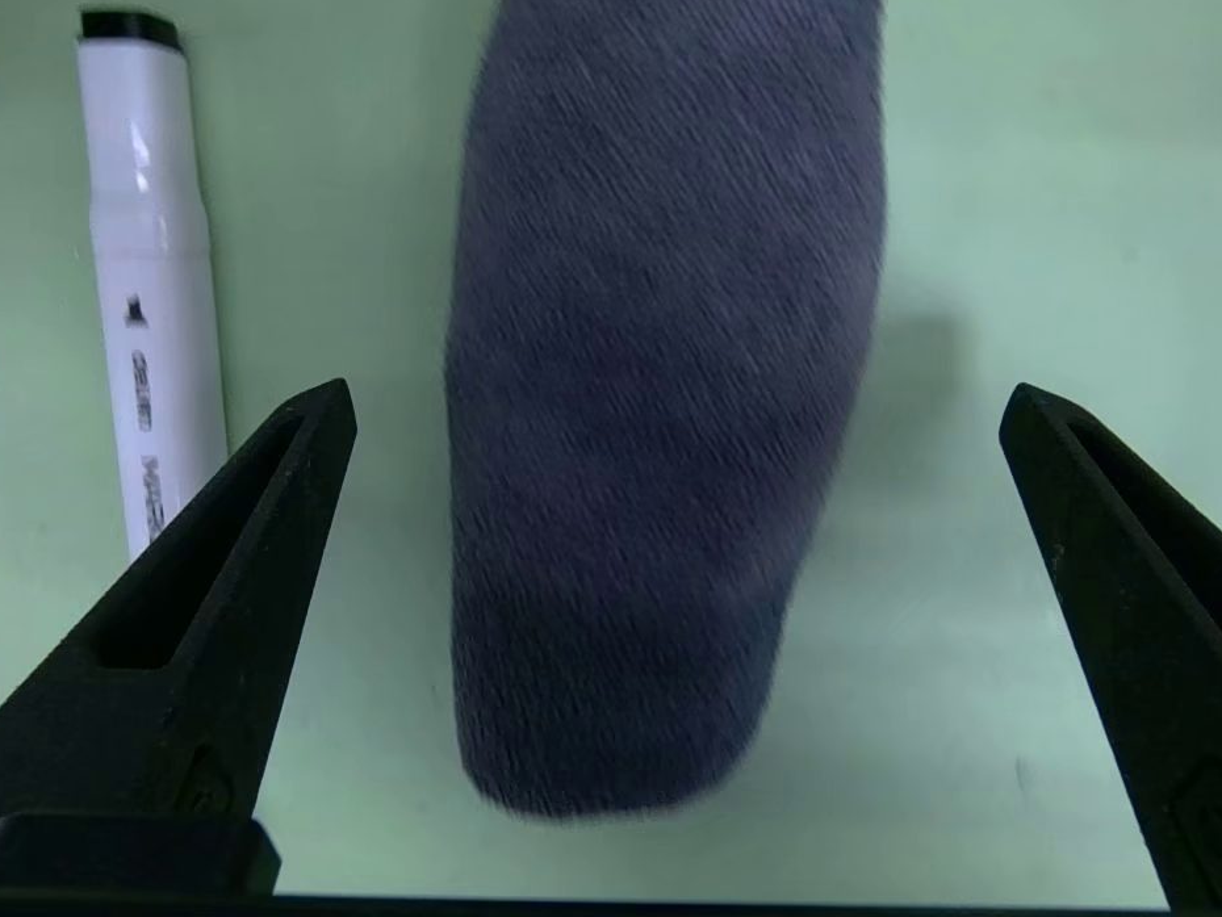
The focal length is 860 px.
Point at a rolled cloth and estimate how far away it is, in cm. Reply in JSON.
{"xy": [660, 390], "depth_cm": 10.5}
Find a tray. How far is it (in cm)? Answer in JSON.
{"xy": [1134, 167], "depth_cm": 13.5}
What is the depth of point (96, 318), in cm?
15.4
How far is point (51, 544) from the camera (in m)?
0.165
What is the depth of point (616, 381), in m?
0.105
